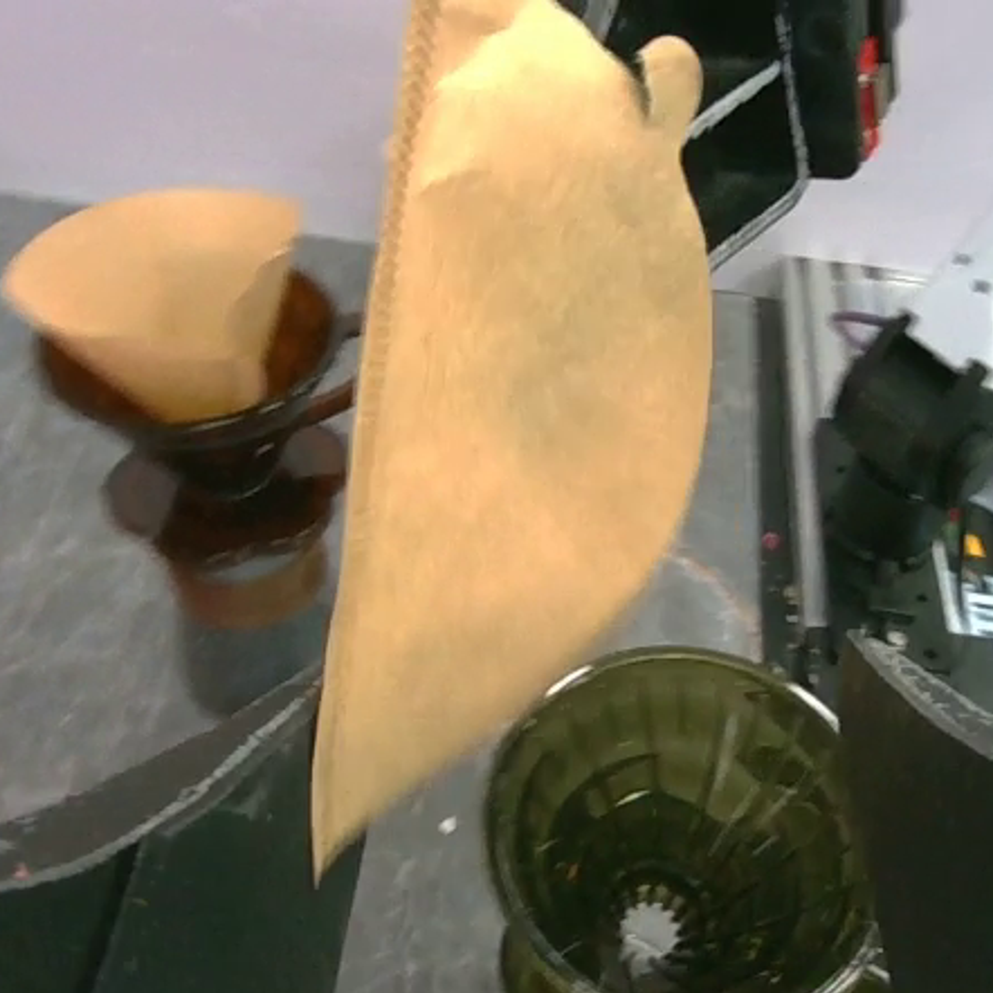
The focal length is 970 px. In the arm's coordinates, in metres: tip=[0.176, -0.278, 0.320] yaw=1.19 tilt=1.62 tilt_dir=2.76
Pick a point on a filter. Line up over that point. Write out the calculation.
Filter: at (533, 383)
Going straight down, the gripper lands: below the image
Gap right in the image ≈ -0.013 m
Gap up in the image ≈ 0.022 m
Image right, in the arm's axes = (cos(yaw), sin(yaw)) = (cos(1.19), sin(1.19)) = (0.372, 0.928)
Image up, in the arm's axes = (-sin(yaw), cos(yaw)) = (-0.928, 0.372)
Move = gap right * image right + gap up * image up = -0.013 * (0.372, 0.928) + 0.022 * (-0.928, 0.372) = (-0.025, -0.004) m
Goal = tip + move = (0.176, -0.278) + (-0.025, -0.004) = (0.151, -0.282) m
Length of the move = sqrt((-0.025)^2 + (-0.004)^2) = 0.025 m
Lined up before moving (within 0.02 m)? 0.025 >= 0.02, so no
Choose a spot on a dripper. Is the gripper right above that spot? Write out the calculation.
Dripper: at (677, 843)
Going straight down, the gripper lands: below the image
Gap right in the image ≈ 0.030 m
Gap up in the image ≈ 0.050 m
Image right, in the arm's axes = (cos(yaw), sin(yaw)) = (cos(1.19), sin(1.19)) = (0.372, 0.928)
Image up, in the arm's axes = (-sin(yaw), cos(yaw)) = (-0.928, 0.372)
Move = gap right * image right + gap up * image up = 0.030 * (0.372, 0.928) + 0.050 * (-0.928, 0.372) = (-0.035, 0.046) m
Goal = tip + move = (0.176, -0.278) + (-0.035, 0.046) = (0.141, -0.232) m
Length of the move = sqrt((-0.035)^2 + 0.046^2) = 0.058 m
Lined up (within 0.02 m)? 0.058 >= 0.02, so no
